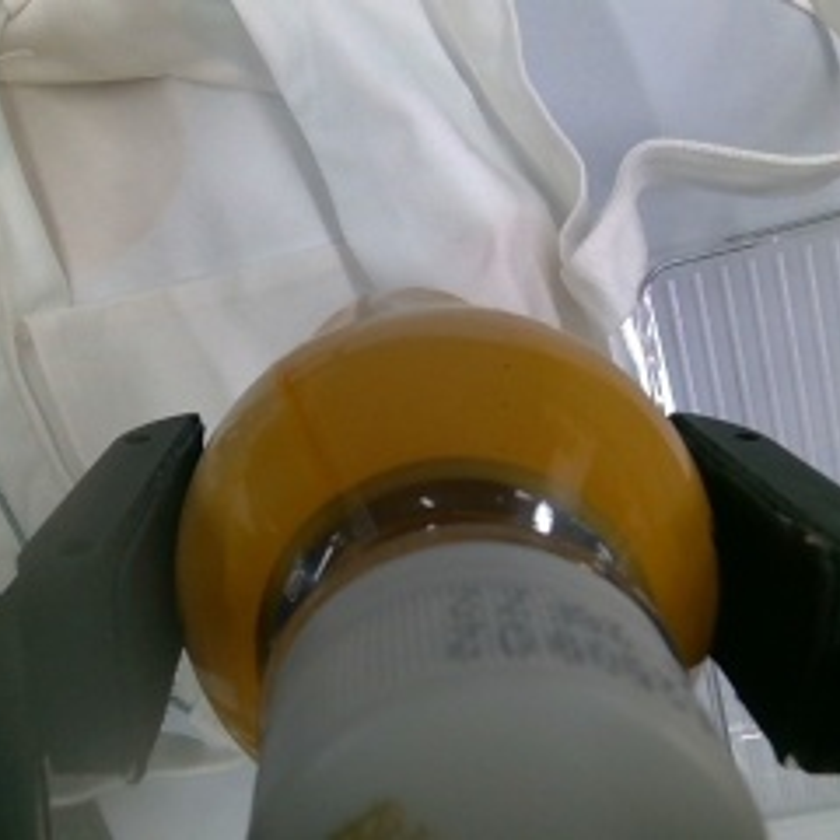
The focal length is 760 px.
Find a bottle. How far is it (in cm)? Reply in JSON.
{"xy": [449, 544], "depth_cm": 6.7}
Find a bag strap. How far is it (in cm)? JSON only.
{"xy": [666, 162], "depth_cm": 23.0}
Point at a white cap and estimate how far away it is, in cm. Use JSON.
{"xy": [484, 712], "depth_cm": 5.0}
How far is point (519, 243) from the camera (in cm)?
22.6
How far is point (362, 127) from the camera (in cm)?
23.3
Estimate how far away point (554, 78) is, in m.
0.279
